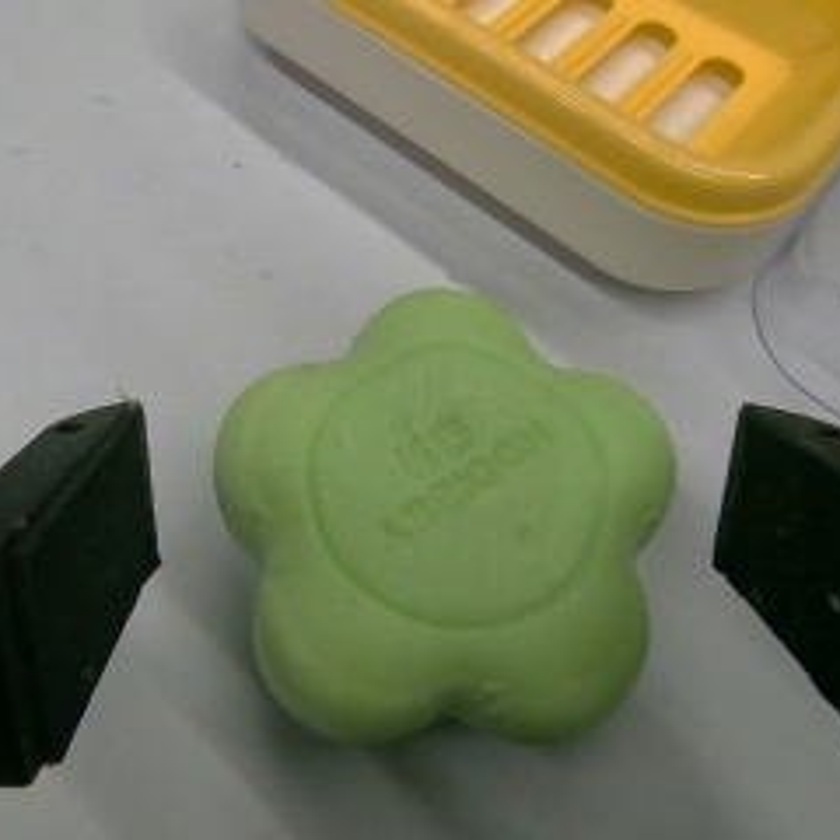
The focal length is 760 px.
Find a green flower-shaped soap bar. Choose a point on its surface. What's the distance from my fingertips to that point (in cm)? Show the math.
Where the fingertips would meet: at (430, 464), depth: about 11.2 cm
Green flower-shaped soap bar: at (446, 474), depth: about 9.7 cm
Ahead = object depth - fingertip depth = 9.7 - 11.2 = -1.5 cm
Right of the fingertips: about 0.1 cm
Down from the fingertips: about 0.0 cm
Total distance = sqrt(ahead^2 + right^2 + down^2) = sqrt((-1.5)^2 + 0.1^2 + 0.0^2) = 1.5 cm
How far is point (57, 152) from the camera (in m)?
0.164
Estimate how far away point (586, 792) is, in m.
0.114
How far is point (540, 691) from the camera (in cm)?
9.0
